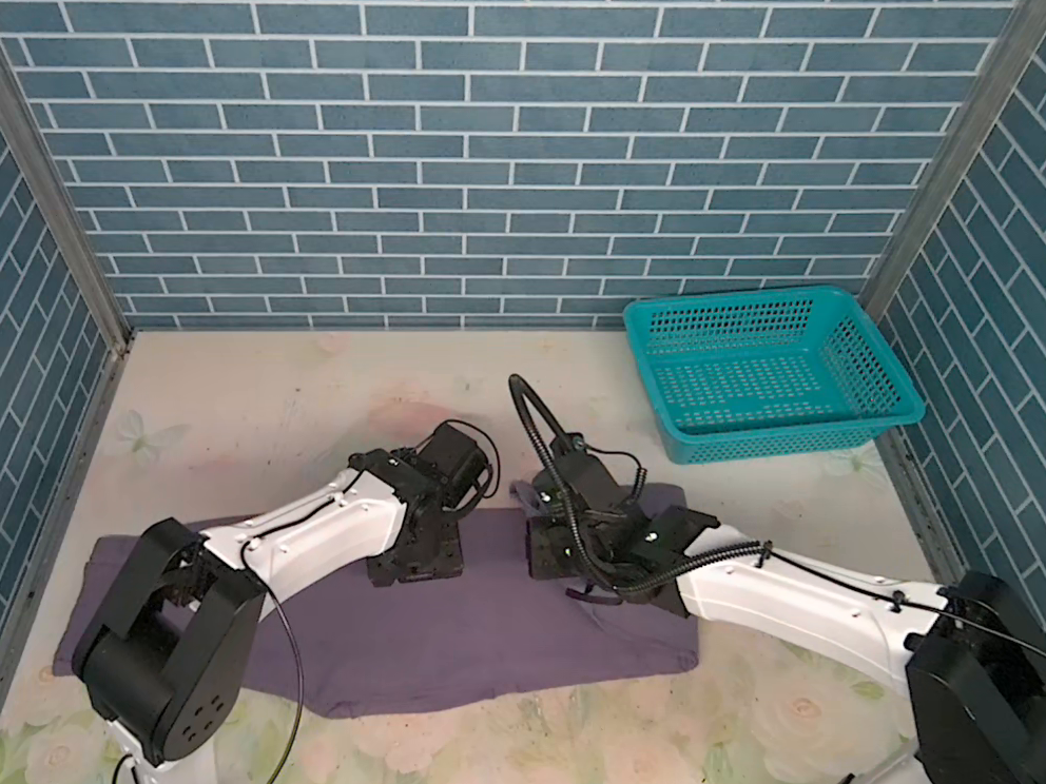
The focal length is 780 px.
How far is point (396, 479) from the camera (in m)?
0.664
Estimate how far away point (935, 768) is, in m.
0.477
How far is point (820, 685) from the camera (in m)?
0.889
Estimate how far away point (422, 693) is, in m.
0.856
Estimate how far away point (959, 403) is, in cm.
103.8
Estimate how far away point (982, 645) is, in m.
0.504
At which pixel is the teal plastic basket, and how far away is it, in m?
(733, 396), 1.159 m
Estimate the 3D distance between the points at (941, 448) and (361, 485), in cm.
86.2
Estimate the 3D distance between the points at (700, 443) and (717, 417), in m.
0.148
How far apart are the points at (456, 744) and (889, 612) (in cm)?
50.3
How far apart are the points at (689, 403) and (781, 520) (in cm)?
21.8
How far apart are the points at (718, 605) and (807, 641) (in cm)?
6.6
